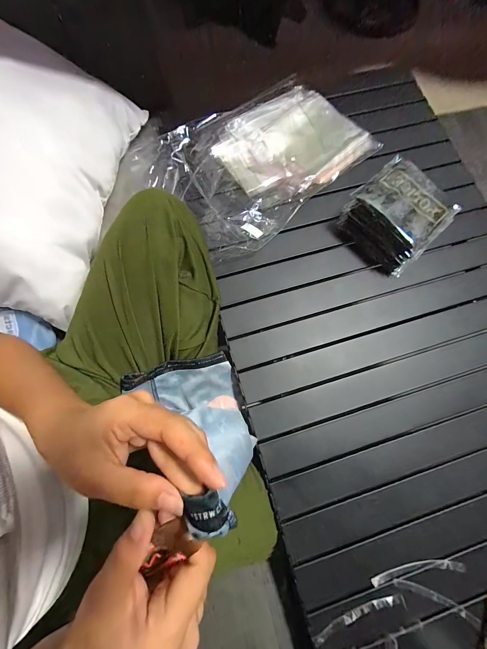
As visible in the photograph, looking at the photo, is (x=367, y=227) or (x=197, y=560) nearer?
(x=197, y=560)

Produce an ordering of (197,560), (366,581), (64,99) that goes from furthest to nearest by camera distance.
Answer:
(64,99), (366,581), (197,560)

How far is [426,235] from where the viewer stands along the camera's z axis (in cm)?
43.2

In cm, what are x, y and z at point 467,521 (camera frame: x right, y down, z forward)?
(34.2, 30.1, 39.5)

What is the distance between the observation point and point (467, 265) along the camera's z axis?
0.503m

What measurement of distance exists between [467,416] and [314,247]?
0.390 meters

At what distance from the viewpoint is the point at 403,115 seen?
22.78 inches

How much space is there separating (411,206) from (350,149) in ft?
0.635

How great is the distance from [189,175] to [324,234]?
0.297m

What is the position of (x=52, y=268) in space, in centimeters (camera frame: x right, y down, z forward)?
(-29.3, -8.5, 39.6)

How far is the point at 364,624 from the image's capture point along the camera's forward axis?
36.6 centimetres

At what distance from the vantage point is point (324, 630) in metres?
0.365

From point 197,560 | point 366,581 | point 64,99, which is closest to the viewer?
point 197,560

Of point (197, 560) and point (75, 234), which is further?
point (75, 234)

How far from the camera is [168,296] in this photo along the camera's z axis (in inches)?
14.81

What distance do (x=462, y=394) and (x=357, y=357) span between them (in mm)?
188

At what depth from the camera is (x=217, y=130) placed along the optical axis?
0.507 m

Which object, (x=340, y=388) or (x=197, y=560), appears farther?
(x=340, y=388)

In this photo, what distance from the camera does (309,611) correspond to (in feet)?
1.209

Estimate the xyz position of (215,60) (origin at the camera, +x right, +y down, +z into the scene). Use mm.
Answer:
(-69, -643, 630)

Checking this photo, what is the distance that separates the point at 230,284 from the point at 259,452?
0.291 m

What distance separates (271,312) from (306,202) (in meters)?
0.234

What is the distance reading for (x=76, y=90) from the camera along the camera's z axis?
434mm
